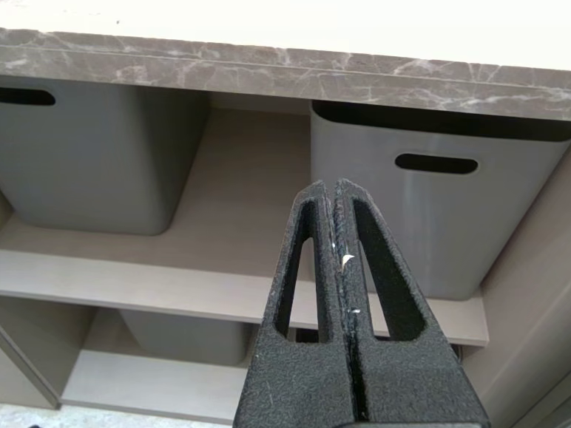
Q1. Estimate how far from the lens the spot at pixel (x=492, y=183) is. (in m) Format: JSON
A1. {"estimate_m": 0.455}

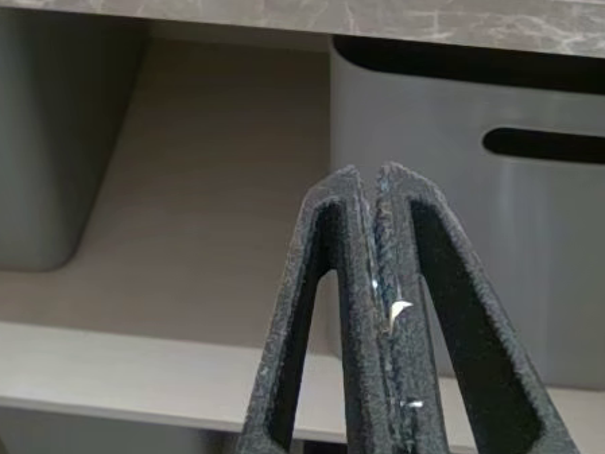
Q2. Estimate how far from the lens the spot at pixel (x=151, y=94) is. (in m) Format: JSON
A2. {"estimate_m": 0.844}

